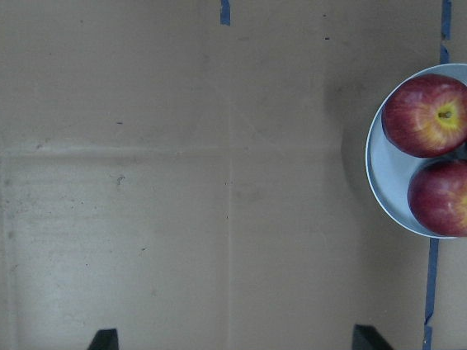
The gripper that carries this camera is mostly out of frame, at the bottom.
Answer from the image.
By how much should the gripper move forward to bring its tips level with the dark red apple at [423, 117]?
0.204 m.
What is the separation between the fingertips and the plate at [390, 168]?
0.329 m.
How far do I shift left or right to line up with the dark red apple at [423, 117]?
0.187 m to the right.
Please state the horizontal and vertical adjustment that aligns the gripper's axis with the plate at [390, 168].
0.187 m to the right, 0.064 m up.
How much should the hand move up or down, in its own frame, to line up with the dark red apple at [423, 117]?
0.112 m up.
